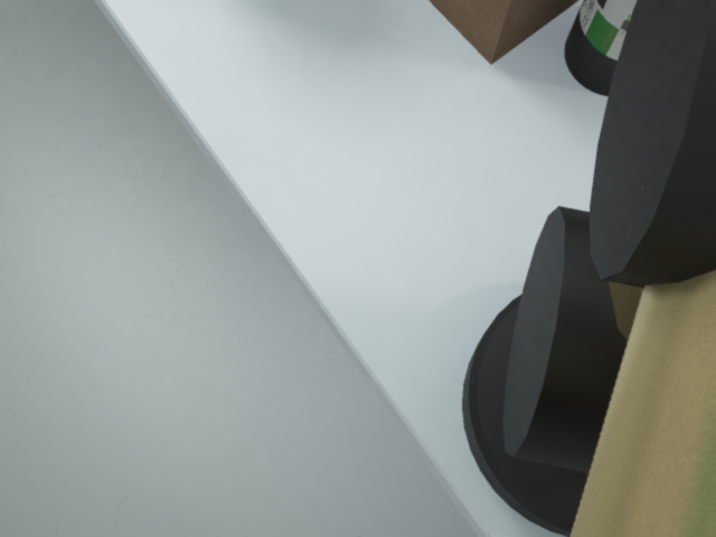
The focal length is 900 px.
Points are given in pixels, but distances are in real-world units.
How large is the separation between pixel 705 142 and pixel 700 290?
0.148ft

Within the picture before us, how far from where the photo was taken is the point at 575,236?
0.344 m

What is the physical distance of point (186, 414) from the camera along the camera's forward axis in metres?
1.104

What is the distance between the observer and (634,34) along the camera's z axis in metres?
0.289

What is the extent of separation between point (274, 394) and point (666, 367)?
90.1 cm

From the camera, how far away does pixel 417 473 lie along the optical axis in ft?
3.565

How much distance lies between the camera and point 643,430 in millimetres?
242

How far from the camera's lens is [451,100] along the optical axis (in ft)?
1.838

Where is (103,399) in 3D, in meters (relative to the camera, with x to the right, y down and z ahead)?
(-0.312, 0.161, 1.108)

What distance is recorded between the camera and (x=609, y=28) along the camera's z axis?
506 millimetres

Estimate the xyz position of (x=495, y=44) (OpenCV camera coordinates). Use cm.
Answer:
(8.3, -13.6, 54.8)

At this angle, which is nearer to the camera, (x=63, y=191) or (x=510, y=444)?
(x=510, y=444)

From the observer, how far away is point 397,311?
0.517 meters

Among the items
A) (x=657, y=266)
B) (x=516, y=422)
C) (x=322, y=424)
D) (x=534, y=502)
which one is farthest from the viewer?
(x=322, y=424)

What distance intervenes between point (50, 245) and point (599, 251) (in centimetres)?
100.9

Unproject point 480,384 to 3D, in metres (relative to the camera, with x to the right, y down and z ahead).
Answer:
(0.064, 0.060, 0.469)

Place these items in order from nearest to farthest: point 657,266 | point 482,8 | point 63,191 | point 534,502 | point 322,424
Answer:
point 657,266 → point 534,502 → point 482,8 → point 322,424 → point 63,191

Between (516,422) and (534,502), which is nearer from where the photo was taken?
(516,422)

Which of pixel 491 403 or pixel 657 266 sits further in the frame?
pixel 491 403

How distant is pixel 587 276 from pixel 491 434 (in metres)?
0.154

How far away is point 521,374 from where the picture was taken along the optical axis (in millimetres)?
381

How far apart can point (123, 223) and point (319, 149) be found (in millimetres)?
693

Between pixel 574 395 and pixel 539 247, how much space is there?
0.301 feet
